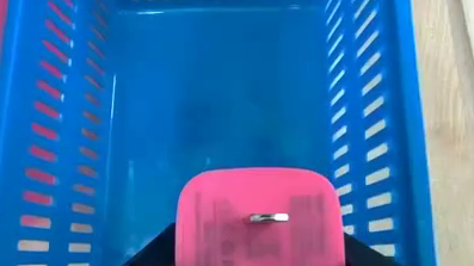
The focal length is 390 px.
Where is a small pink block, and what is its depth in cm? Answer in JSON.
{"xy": [239, 257], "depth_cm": 8.3}
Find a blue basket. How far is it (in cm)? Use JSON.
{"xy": [186, 70], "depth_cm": 16.5}
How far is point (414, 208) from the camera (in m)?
0.098
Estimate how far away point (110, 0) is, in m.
0.163
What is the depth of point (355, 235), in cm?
12.8
